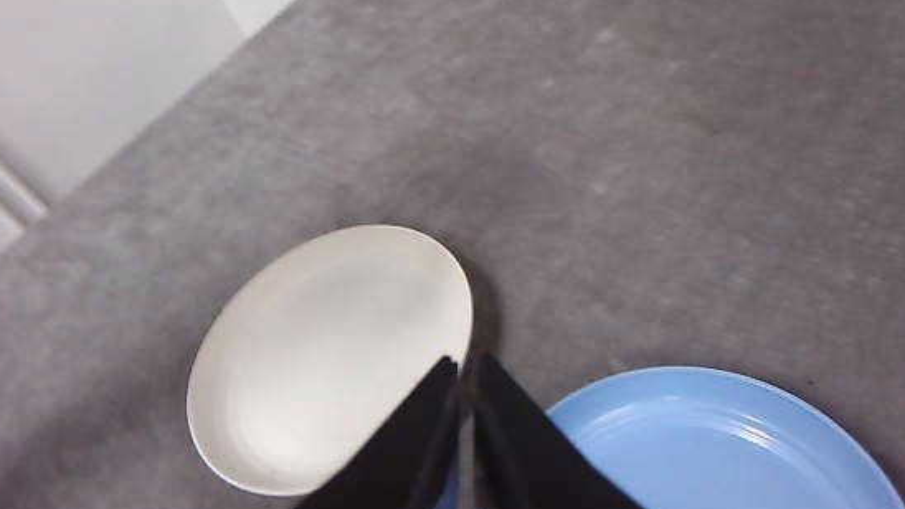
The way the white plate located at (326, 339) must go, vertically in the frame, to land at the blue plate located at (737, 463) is down.
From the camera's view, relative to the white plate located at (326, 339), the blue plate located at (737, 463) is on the right.
